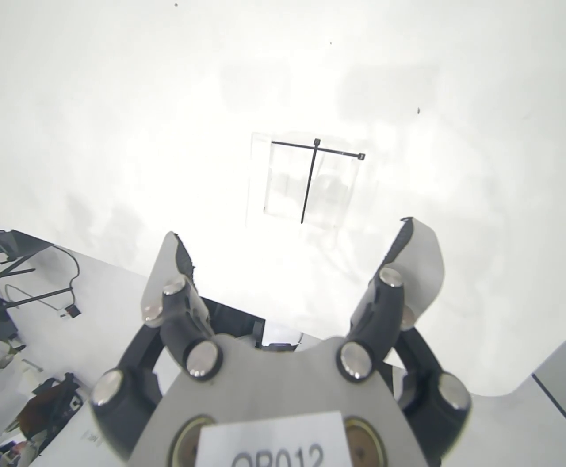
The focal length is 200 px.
Okay, how far behind pixel 370,252 does pixel 227,239 sit? Tell me briefly.
By about 2 inches.
Okay, how far behind pixel 360,150 does pixel 129,295 sit? Tell me briefly.
By about 44 inches.
Okay, how far behind pixel 123,371 does pixel 127,193 sit? Tell me briefly.
By about 9 inches.
how far is pixel 436,254 from pixel 360,150 in real life
Tell me briefly.
Somewhere around 5 inches.
Camera distance of pixel 436,254? Tell me briefly.
Somewhere near 3 inches.
distance from pixel 127,193 to pixel 227,239? Tell me briefly.
Looks like 7 inches.
In three-dimensional space, how far apart are pixel 370,252 and pixel 129,295? Tell me briefly.
Best guess: 67 inches.
